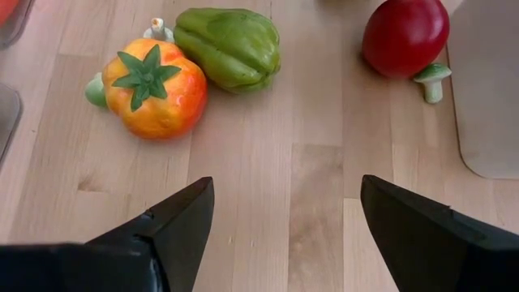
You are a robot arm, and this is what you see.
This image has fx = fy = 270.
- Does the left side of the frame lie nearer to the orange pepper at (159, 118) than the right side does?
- yes
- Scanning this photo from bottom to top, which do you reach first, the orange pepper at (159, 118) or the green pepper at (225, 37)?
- the orange pepper
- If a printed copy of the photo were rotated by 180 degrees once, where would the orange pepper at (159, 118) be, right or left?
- right
